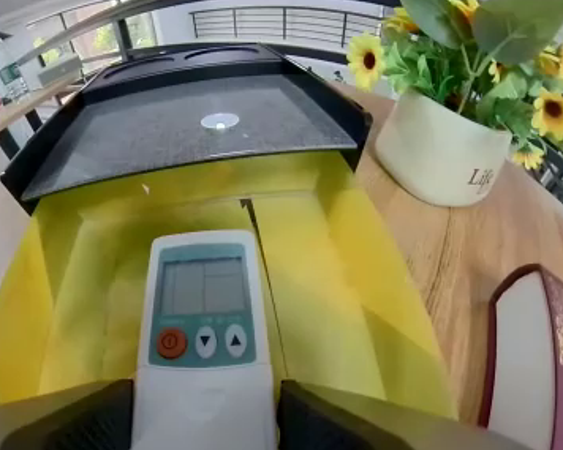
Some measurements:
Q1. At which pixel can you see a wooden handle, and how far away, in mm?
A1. I can't see the wooden handle here.

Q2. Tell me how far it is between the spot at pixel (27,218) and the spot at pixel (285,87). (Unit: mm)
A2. 286 mm

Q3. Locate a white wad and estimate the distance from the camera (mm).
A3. I'd need a view that shows the white wad, and this one doesn't.

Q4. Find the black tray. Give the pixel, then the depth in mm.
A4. (174,136), 138 mm

